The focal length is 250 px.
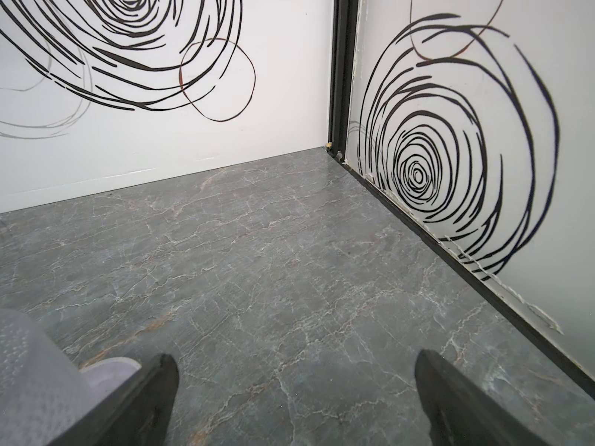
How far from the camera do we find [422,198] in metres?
0.36

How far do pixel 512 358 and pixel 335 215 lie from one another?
0.21 metres

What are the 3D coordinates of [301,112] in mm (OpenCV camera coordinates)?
(7, -202, 485)

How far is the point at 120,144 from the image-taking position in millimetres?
413

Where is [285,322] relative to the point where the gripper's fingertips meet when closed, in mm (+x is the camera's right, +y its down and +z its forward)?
(-8, 31, 124)

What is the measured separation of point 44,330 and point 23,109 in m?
0.32

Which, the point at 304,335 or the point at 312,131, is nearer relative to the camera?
the point at 304,335

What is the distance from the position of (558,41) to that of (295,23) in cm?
34.3

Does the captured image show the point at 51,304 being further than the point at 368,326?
Yes

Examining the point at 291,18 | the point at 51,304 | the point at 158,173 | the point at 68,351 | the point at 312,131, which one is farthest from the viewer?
the point at 312,131

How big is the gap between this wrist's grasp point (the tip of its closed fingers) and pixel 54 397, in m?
0.11

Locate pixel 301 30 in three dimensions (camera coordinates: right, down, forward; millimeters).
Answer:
(6, -301, 414)

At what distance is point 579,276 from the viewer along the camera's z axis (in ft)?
0.70

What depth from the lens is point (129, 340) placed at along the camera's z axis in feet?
0.70

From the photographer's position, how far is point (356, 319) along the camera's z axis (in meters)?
0.22

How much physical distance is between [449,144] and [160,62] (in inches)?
16.64

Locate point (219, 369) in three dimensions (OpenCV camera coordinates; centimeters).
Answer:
(-6.0, 10.5, 19.2)

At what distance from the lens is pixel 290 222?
1.058 ft

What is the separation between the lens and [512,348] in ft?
0.64

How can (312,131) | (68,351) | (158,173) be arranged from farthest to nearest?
1. (312,131)
2. (158,173)
3. (68,351)

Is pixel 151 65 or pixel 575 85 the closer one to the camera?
pixel 575 85

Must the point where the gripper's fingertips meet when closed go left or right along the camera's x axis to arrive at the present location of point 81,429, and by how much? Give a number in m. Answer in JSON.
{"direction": "left", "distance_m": 0.050}

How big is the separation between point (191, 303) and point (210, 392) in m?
0.08

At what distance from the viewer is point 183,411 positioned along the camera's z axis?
0.17 m

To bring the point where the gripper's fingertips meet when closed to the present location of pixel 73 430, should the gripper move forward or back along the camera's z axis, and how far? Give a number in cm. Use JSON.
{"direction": "back", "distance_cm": 3.4}

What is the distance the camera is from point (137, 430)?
0.07m

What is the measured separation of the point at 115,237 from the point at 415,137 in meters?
0.42
